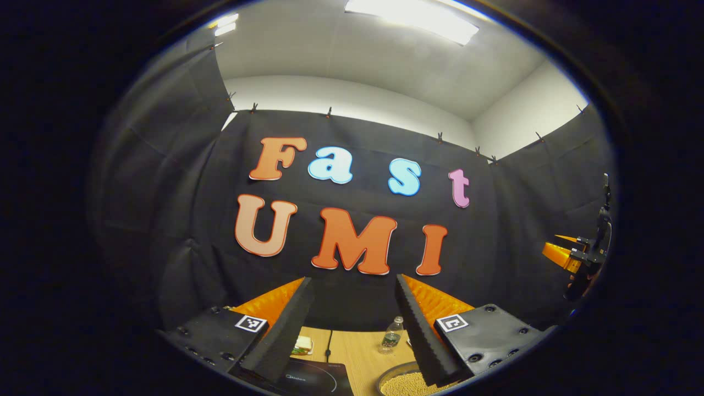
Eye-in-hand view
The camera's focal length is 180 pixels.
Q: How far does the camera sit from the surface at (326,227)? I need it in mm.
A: 688 mm.
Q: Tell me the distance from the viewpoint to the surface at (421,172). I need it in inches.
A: 32.1 in.
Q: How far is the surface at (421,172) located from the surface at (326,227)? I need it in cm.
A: 54.1 cm.
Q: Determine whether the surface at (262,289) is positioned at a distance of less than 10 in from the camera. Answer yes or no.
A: No.
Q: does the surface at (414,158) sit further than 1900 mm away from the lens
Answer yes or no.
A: No.
